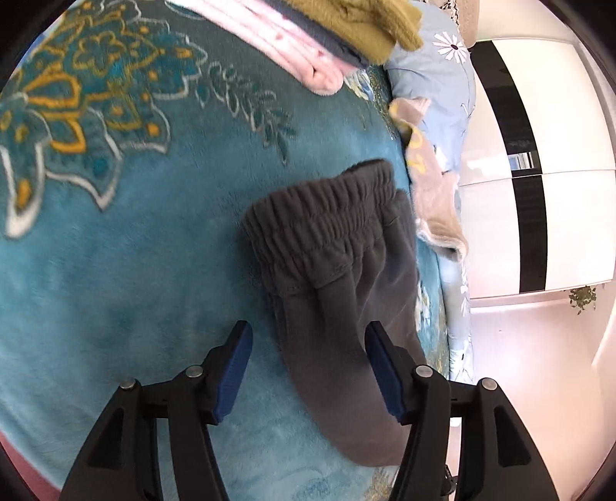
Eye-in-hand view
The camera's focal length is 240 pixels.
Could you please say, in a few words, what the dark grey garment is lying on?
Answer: A teal patterned blanket
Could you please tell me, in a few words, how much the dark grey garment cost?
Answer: Can't tell from the photo.
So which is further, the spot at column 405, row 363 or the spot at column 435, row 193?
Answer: spot at column 435, row 193
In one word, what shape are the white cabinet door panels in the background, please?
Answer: Rectangular
